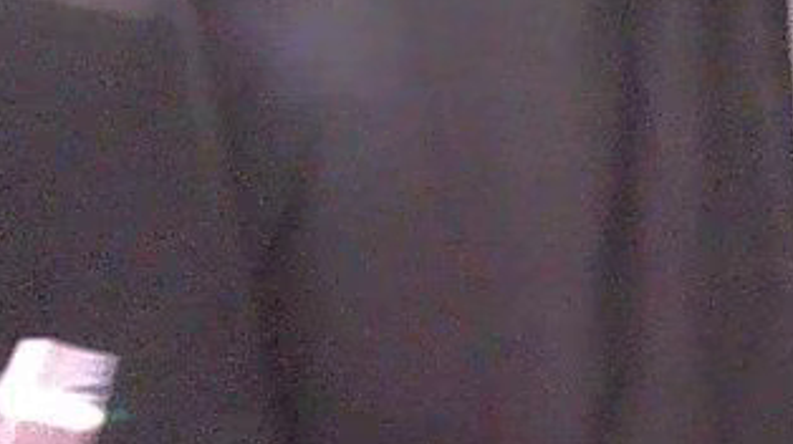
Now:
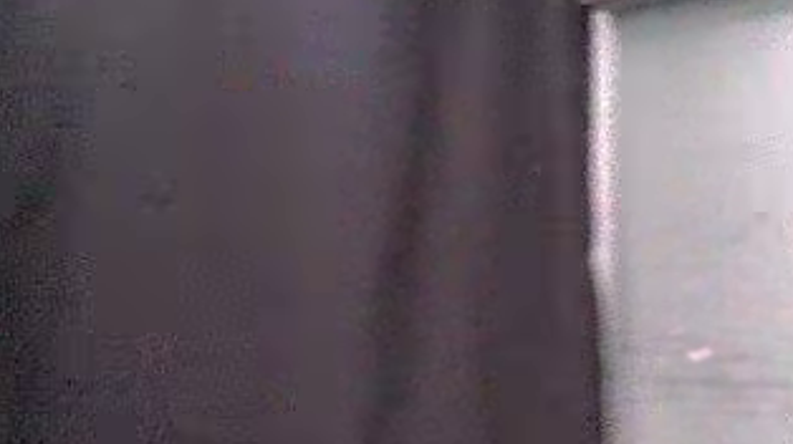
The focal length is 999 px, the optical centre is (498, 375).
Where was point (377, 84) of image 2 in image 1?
[580, 79]
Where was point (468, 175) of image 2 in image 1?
[674, 156]
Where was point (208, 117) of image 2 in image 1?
[427, 131]
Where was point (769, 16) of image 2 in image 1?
out of view
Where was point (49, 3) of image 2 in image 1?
[283, 48]
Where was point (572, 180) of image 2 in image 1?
[779, 149]
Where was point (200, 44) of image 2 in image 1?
[415, 64]
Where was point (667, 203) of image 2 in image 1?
out of view
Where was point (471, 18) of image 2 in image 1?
[665, 3]
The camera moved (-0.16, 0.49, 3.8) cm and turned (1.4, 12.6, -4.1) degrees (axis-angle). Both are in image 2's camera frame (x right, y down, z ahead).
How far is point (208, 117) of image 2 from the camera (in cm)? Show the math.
Match in image 1: (427, 131)
Lens distortion: small
With the camera's turn undone = (427, 131) rotated by (-1.4, -12.6, 4.1) degrees = (218, 135)
Disparity in y = 135 - 117 = 18 px
Pixels from centre = 135 - 375 = -240 px
Depth = (focal length * move down - pixels from centre * move ahead) / disparity = (999 * 0.49 - (-240) * 3.8) / 18 = (489.51 - (-912)) / 18 = 1401.51 / 18 = 77.9 cm
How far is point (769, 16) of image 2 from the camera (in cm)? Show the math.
Match in image 1: out of view, so can't triangulate
Estimated depth ≈ 76.4 cm
